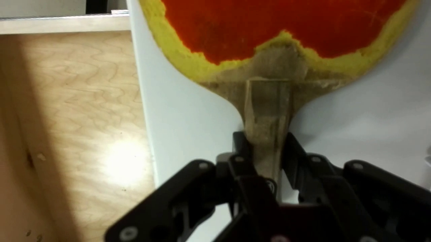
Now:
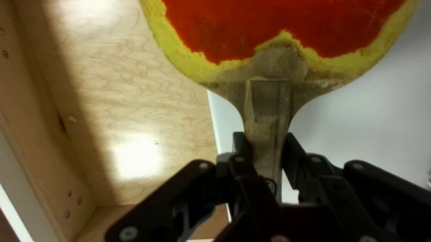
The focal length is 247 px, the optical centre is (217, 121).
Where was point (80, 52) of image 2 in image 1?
[56, 96]
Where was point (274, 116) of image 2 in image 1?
moved
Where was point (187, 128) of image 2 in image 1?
hidden
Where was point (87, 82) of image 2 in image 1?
[59, 124]
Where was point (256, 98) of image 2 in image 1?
moved
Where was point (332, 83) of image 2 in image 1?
moved
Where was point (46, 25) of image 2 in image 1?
[23, 66]
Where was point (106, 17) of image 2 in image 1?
[84, 67]
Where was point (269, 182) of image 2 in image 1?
on the gripper
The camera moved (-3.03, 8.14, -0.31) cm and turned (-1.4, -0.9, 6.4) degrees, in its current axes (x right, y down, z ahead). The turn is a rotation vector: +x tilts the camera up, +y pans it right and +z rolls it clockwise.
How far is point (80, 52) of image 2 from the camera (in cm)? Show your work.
In image 1: (56, 96)
Lens distortion: small
With the camera's turn undone = (56, 96) rotated by (1.4, 0.9, -6.4) degrees = (59, 108)
Parallax in y = 108 − 52 = 56 px
Pixels from centre = 108 − 121 = -13 px
Depth = (focal length × move down − pixels from centre × move ahead) ÷ parallax = (247 × 8.14 − (-13) × (-0.31)) ÷ 56 = (2010.58 − 4.03) ÷ 56 = 2006.55 ÷ 56 = 35.8 cm
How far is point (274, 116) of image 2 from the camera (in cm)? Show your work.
In image 1: it moved, so can't triangulate
Depth ≈ 13.7 cm
